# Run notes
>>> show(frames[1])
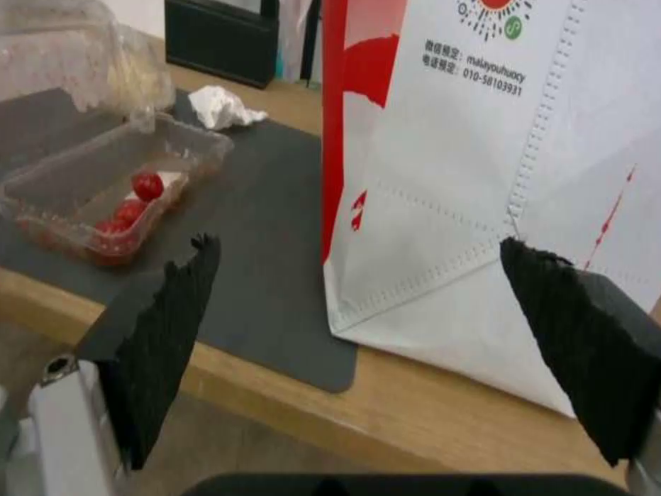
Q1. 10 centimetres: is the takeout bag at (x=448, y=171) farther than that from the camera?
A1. Yes.

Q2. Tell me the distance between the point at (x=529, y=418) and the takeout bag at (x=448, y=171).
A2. 16.8 centimetres.

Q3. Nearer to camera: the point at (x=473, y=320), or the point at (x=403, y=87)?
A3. The point at (x=403, y=87).

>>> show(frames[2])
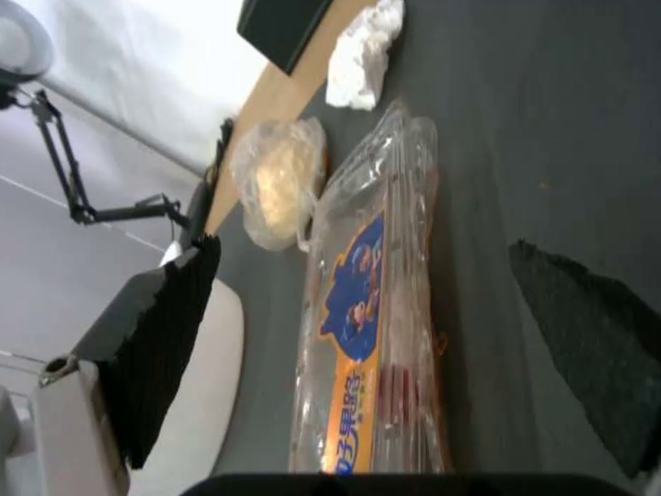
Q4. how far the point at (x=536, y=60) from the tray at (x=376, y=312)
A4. 13.3 centimetres.

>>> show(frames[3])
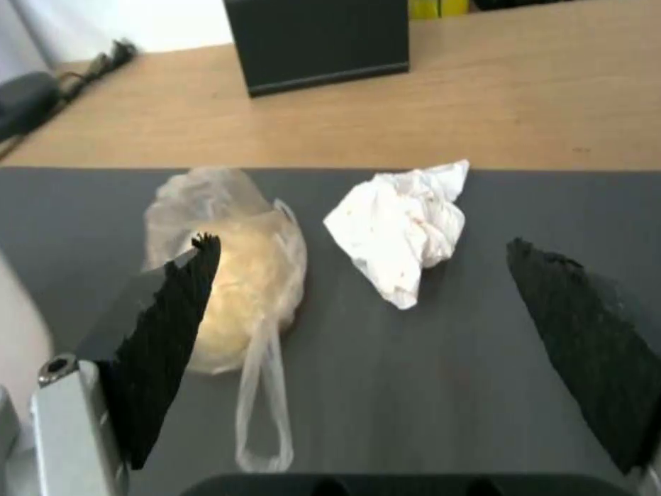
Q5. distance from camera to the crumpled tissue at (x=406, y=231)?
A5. 21.2 centimetres.

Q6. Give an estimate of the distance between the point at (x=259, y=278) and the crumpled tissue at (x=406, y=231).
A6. 9.0 centimetres.

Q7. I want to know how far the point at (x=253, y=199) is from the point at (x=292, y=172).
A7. 10.7 centimetres.

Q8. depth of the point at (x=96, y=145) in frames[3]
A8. 42.9 centimetres.

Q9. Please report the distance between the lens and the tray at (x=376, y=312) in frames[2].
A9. 16.6 centimetres.

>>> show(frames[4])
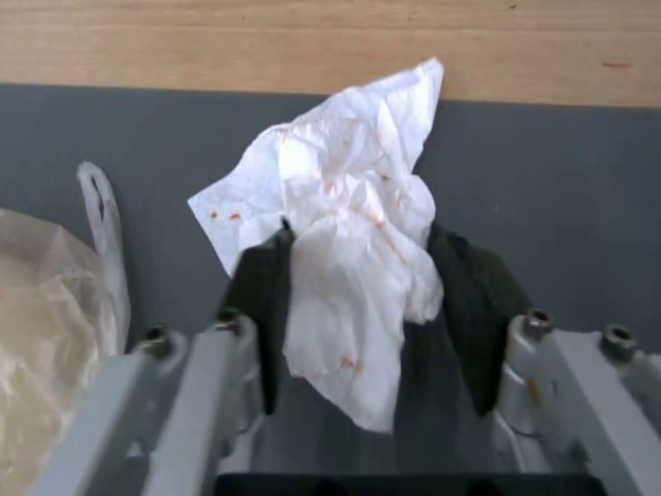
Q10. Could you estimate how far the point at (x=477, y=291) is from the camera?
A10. 9.1 centimetres.

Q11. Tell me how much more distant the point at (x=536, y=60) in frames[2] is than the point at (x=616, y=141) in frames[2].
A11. 4.2 centimetres.

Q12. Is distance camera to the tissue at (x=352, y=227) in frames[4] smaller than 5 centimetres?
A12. No.

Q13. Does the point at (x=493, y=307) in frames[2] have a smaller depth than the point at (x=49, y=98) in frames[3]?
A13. Yes.

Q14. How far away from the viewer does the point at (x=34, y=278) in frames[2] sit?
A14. 99.5 centimetres.

